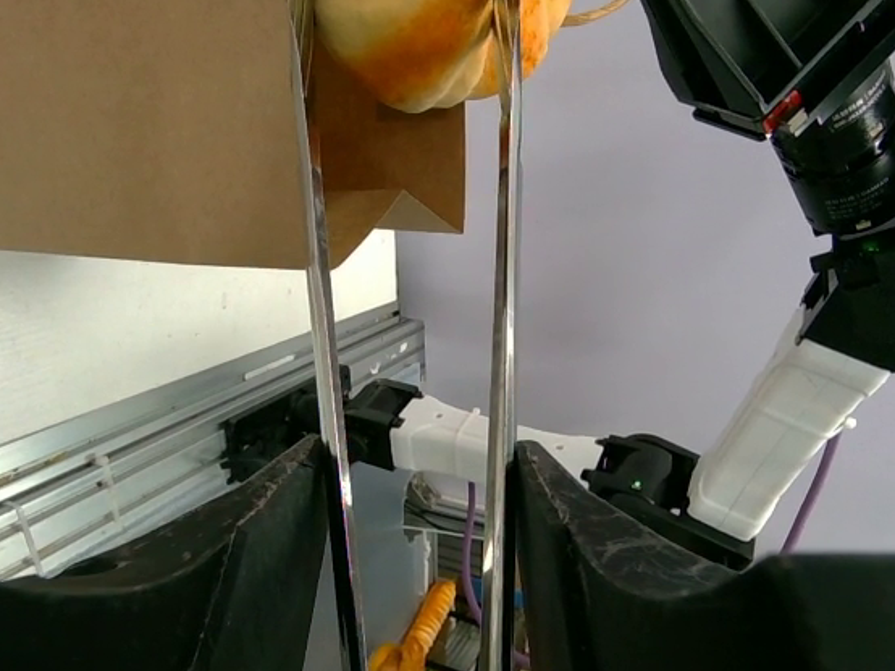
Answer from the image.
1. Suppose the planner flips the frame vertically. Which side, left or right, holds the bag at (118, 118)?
Left.
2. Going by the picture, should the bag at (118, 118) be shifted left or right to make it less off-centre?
Right.
